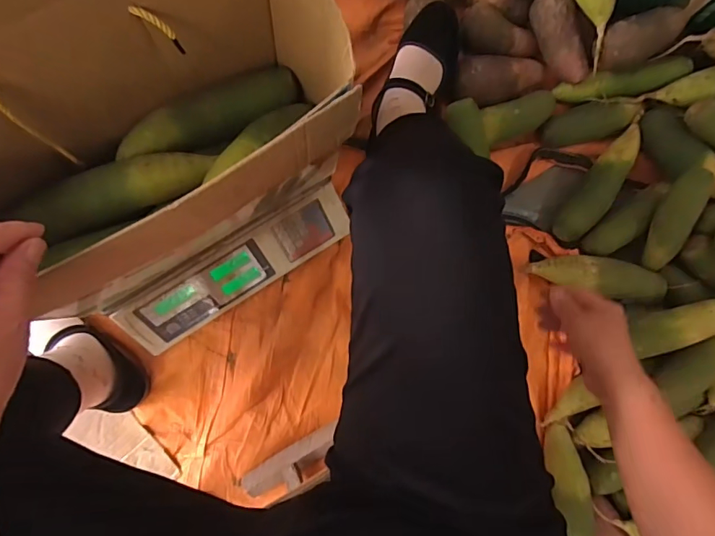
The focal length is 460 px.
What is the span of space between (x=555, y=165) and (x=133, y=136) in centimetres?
62.6

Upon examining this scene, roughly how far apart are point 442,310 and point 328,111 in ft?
0.57

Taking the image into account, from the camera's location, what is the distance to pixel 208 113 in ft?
1.67

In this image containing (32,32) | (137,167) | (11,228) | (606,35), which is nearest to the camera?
(11,228)

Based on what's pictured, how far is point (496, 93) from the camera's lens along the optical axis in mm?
698

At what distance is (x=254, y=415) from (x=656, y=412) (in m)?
0.49

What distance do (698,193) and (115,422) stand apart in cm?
88.3

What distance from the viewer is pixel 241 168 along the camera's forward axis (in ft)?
1.10

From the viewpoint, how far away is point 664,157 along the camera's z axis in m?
0.76

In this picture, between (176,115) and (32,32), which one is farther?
(176,115)

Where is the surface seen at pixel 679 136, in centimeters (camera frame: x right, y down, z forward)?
(50.6, -20.6, 71.7)

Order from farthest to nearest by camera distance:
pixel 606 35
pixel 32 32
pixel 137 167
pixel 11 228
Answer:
pixel 606 35, pixel 137 167, pixel 32 32, pixel 11 228

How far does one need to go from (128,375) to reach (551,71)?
2.529ft

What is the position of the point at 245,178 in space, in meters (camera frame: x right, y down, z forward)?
(-0.085, -0.068, 0.350)

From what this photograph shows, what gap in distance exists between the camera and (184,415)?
67.2cm

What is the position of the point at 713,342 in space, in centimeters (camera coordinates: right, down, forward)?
(50.5, 10.5, 65.4)

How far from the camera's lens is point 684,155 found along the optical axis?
0.72m

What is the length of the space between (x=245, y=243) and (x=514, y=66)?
485mm

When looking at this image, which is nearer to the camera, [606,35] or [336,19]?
[336,19]

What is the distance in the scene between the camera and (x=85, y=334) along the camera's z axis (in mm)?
594

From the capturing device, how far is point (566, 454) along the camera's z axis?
67.8 cm

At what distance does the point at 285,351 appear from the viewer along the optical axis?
68.4 cm

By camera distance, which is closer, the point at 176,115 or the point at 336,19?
the point at 336,19
